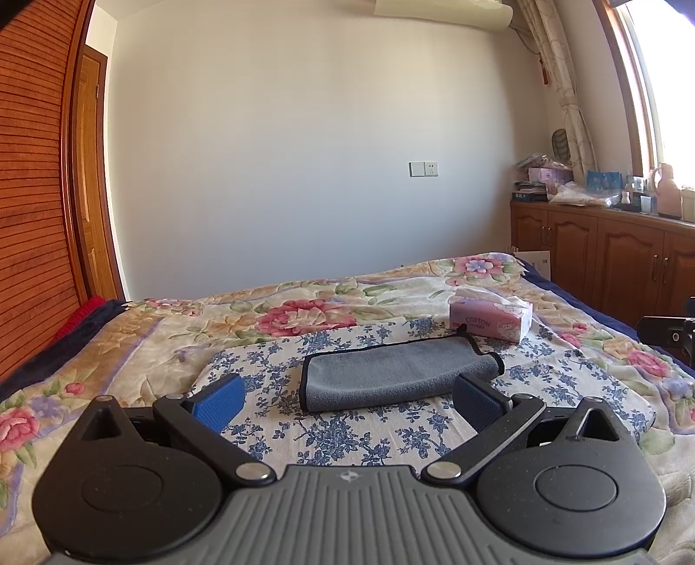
<question>Find the depth of the point at x=397, y=244. Answer in centimeters. Just the number.</question>
<answer>188</answer>
<question>Find the depth of the floral cover at x=303, y=313. Answer in centimeters. Just the number.</question>
<answer>90</answer>
<question>Find the depth of the point at x=543, y=266. Answer in centimeters. Just the number.</question>
<answer>158</answer>
<question>Find the depth of the point at x=299, y=296. Answer in centimeters. Just the number.</question>
<answer>101</answer>
<question>Find the depth of the point at x=450, y=184. Answer in centimeters. Just the number.</question>
<answer>180</answer>
<question>Find the depth of the point at x=205, y=244. Answer in centimeters. Just the number.</question>
<answer>175</answer>
<question>The point at x=533, y=105 is further than the point at x=342, y=281 by how much in centimeters? Just the number.</question>
<answer>55</answer>
